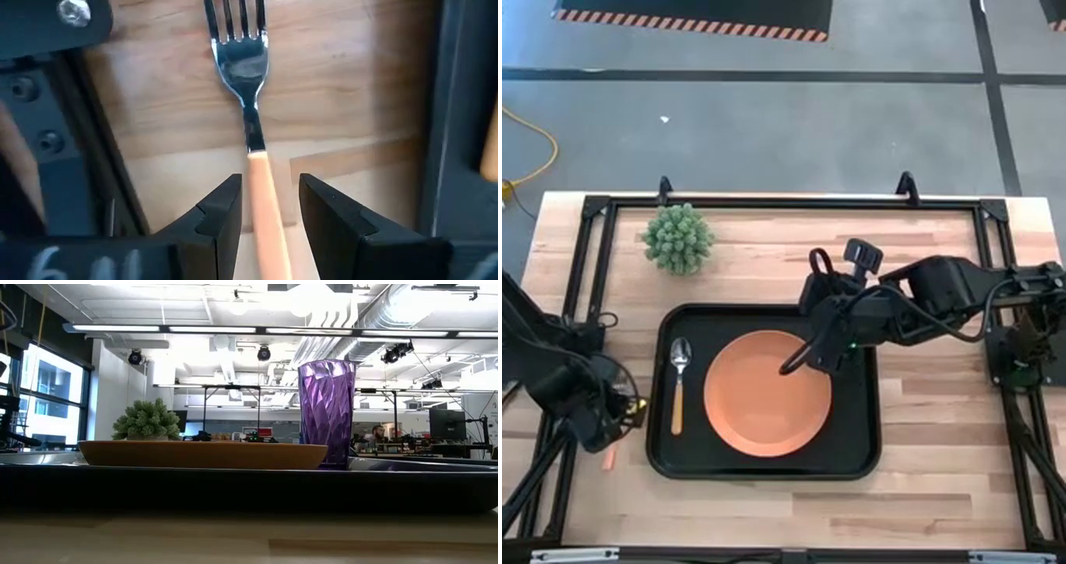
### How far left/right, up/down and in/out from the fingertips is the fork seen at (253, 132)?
Left by 0.9 cm, up by 1.6 cm, forward by 2.5 cm.

